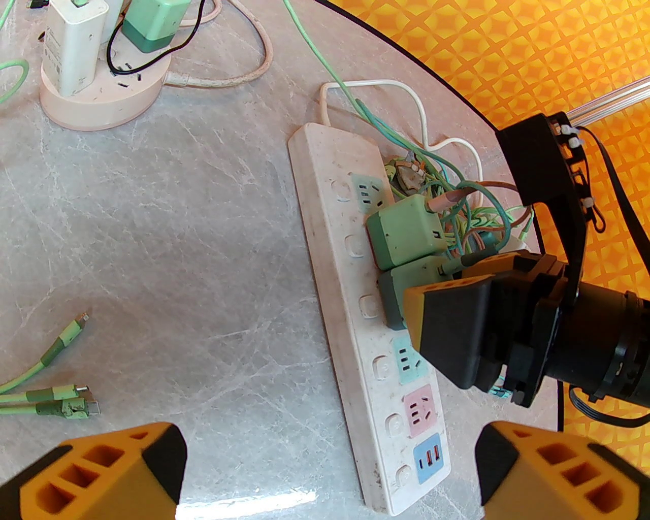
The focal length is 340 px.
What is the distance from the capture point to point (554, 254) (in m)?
0.640

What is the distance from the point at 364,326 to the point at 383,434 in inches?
2.96

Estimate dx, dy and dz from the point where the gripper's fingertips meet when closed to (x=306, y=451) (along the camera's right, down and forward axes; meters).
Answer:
(-0.004, 0.072, 0.108)

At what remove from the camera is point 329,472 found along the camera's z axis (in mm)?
204

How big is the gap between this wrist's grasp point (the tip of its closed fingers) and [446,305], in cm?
10.5

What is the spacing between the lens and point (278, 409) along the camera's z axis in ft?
0.648

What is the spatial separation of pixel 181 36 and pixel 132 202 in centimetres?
17.2

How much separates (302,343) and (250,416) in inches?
2.35

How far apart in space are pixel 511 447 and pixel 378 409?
146mm

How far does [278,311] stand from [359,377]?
0.218 ft

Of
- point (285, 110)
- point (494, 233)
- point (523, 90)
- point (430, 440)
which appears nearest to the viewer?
point (430, 440)

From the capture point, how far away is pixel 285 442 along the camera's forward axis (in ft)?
0.633

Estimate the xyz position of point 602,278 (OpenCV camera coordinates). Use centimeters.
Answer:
(61.0, 1.5, 53.6)

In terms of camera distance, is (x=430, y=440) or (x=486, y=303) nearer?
(x=486, y=303)

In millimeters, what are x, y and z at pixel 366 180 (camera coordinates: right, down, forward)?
(36, -71, 259)

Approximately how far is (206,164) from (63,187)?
10.0 centimetres

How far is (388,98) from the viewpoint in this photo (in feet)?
1.257

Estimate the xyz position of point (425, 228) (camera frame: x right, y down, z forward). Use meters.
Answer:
(0.066, -0.027, 0.208)

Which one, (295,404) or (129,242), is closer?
(129,242)

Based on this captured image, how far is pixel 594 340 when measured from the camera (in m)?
0.119

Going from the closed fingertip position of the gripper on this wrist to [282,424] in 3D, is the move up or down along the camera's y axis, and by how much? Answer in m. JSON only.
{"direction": "down", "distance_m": 0.050}

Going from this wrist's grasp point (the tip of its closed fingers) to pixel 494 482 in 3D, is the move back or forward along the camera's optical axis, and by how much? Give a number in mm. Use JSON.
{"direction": "back", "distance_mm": 20}

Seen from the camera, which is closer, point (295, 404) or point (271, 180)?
point (295, 404)

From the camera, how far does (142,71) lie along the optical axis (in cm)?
16.5

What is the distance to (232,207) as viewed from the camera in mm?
216

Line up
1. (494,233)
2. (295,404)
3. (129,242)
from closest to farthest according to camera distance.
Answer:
(129,242) → (295,404) → (494,233)

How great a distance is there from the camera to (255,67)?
0.264 meters
